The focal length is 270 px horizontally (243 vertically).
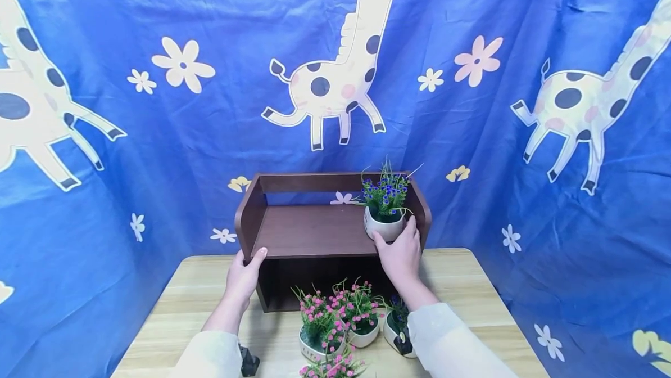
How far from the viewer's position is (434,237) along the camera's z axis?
0.921 m

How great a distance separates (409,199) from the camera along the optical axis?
64.2 centimetres

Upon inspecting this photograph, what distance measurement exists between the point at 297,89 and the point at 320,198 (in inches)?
13.47

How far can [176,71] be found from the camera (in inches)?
20.47

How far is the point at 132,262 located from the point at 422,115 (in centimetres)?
78.8

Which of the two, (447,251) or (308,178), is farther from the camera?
(447,251)

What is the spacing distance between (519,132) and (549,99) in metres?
0.119

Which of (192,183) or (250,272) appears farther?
(192,183)

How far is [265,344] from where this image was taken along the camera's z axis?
666mm

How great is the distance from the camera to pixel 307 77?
0.539 m

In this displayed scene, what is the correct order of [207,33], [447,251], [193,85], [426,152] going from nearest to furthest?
[207,33] → [193,85] → [426,152] → [447,251]

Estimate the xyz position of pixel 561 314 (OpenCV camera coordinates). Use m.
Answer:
(0.490, 0.301, 0.558)

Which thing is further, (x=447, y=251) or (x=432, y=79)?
(x=447, y=251)

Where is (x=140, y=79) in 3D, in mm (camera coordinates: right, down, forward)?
(-382, -239, 533)

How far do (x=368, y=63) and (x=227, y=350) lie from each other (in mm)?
621

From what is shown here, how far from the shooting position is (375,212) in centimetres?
61.4

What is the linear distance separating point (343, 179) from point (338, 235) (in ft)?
0.577

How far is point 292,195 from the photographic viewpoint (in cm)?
74.4

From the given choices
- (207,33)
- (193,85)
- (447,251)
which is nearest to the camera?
(207,33)

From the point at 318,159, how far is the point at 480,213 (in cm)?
56.0

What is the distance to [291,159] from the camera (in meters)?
0.664

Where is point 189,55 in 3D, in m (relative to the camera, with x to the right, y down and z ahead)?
(-0.270, -0.276, 0.501)

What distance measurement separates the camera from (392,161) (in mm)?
683
